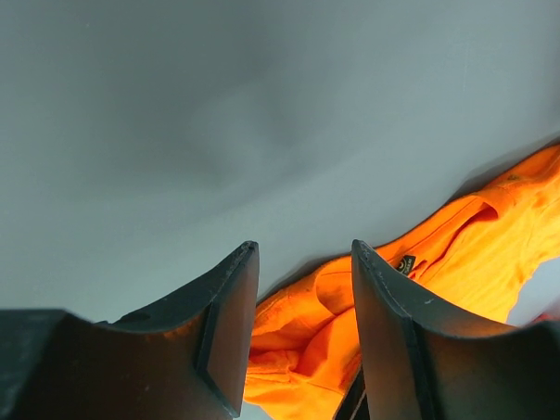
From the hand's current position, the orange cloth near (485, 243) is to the right.
